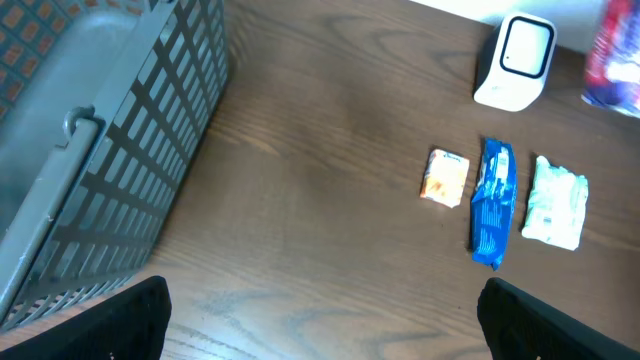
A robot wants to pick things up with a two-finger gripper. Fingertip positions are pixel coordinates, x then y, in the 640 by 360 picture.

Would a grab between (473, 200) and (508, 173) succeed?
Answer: No

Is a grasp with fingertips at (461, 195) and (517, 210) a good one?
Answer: Yes

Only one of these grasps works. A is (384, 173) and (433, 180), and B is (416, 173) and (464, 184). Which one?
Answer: B

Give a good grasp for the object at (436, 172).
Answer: [[410, 182], [465, 199]]

